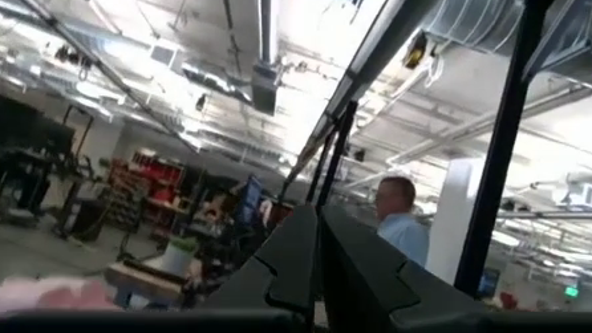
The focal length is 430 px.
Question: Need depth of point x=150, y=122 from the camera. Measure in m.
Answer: about 5.53 metres

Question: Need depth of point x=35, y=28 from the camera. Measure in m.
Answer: about 5.10 metres

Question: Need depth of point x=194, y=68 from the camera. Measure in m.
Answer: about 5.17 metres

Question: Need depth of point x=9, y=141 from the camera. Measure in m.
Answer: about 5.16 metres

